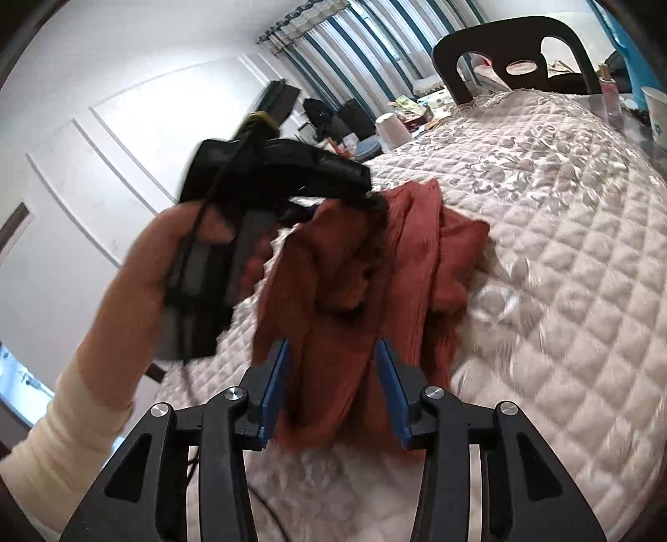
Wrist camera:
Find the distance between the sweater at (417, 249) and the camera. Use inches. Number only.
7.5
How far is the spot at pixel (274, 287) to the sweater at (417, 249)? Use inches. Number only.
4.4
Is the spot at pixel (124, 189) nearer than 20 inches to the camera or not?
nope
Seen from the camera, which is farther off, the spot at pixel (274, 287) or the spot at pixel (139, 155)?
spot at pixel (139, 155)
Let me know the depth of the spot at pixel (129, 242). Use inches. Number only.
47.5
